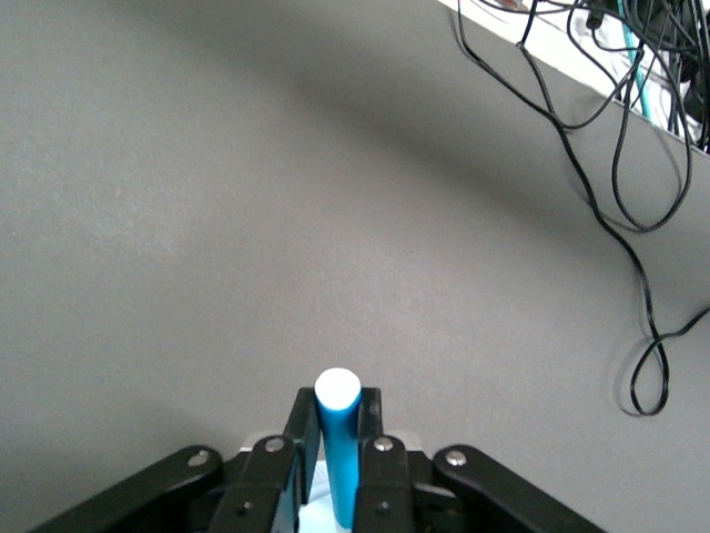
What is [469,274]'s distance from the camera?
37.2 cm

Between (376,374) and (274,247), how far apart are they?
12.7 centimetres

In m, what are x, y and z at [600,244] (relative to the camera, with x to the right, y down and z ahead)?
(0.235, -0.022, 0.413)

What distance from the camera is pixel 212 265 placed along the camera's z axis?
0.324 meters

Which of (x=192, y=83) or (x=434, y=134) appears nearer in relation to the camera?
(x=192, y=83)

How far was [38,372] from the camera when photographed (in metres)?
0.280

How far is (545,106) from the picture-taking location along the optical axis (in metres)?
0.446

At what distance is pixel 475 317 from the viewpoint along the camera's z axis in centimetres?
36.2

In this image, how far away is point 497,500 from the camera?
0.094m

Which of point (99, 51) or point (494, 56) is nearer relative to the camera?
point (99, 51)

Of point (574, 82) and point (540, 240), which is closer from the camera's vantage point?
point (540, 240)

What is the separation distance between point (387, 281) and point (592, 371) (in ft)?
0.655

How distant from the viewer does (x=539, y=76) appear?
45.3cm

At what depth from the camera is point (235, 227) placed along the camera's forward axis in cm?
33.6

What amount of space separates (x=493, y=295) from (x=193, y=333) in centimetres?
24.5

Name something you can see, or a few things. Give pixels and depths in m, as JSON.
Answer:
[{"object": "slim bright blue marker pen", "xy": [338, 444], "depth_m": 0.149}]

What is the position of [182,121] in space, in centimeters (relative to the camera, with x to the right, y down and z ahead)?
(-14.4, -12.0, 35.0)

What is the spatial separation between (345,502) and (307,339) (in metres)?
0.166
